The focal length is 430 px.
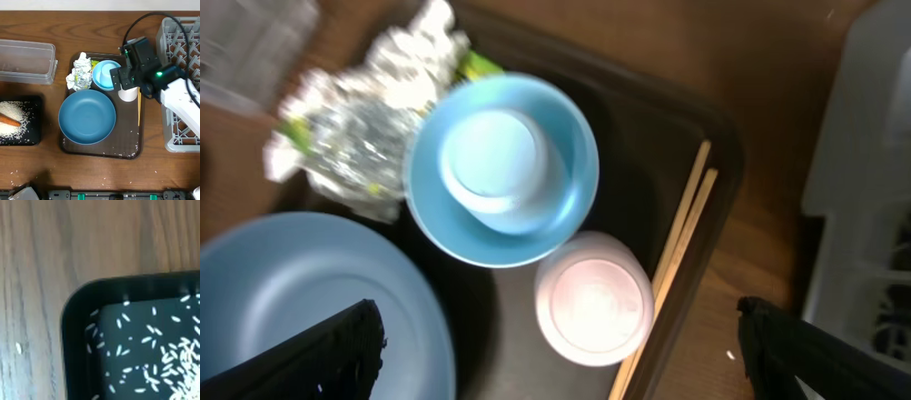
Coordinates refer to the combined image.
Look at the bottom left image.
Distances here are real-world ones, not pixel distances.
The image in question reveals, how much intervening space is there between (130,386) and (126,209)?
0.12 m

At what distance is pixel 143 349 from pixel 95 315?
37mm

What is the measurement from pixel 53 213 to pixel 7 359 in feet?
0.32

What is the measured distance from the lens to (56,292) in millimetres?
288

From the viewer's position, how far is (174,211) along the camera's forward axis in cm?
29.1

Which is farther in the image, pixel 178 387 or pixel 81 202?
pixel 81 202

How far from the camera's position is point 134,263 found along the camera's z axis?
28.9 centimetres

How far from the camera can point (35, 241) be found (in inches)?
11.55

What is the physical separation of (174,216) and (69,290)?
0.281 feet

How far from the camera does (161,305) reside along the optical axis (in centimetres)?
28.1

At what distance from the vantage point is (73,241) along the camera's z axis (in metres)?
0.29

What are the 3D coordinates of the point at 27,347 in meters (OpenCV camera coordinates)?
(-0.043, 0.030, 0.285)

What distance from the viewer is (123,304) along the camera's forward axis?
0.28 m

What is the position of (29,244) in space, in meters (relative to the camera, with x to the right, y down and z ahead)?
(-0.043, -0.036, 0.293)

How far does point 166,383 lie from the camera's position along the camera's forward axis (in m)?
0.28
